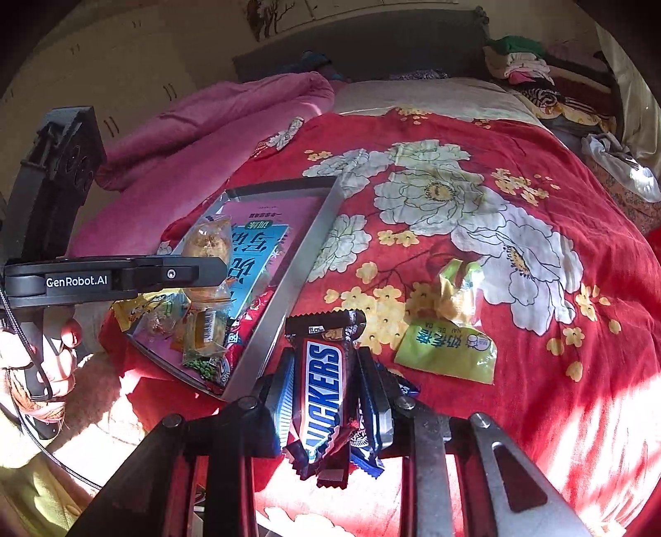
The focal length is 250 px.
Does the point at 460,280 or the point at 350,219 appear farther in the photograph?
the point at 350,219

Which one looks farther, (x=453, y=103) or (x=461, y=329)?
(x=453, y=103)

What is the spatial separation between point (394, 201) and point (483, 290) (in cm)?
16.3

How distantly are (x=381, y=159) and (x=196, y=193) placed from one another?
15.10 inches

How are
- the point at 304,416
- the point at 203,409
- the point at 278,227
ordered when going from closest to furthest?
the point at 304,416
the point at 203,409
the point at 278,227

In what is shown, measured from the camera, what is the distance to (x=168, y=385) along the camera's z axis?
22.6cm

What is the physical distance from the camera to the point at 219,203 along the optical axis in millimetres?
401

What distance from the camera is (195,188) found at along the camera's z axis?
0.465m

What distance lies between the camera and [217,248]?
16.0cm

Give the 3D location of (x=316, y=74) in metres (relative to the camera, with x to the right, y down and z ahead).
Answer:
(-0.045, -0.839, 0.727)

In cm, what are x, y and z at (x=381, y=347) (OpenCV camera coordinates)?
(4.2, 4.6, 19.2)

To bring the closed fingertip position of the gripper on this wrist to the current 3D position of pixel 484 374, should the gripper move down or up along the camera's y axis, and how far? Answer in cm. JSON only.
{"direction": "down", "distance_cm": 2.2}

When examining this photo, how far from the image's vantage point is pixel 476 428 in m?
0.061

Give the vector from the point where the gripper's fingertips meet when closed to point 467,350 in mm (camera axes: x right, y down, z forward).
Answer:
(98, 7, 27)

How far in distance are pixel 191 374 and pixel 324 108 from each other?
926 millimetres

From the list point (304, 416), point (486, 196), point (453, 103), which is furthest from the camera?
point (453, 103)

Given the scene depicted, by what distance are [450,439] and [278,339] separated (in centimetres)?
18.4

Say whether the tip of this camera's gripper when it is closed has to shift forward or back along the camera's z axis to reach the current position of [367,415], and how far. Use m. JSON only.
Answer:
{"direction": "back", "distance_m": 0.047}

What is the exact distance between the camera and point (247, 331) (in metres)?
0.213

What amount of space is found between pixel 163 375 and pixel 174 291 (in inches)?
4.04

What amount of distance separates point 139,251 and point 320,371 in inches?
19.24

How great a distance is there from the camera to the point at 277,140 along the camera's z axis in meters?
0.574

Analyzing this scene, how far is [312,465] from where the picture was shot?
0.077m

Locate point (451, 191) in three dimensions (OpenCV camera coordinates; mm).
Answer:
(156, -124, 276)

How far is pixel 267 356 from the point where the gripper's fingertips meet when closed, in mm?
106

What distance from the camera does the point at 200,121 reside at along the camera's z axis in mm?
615

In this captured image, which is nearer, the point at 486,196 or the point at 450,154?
the point at 486,196
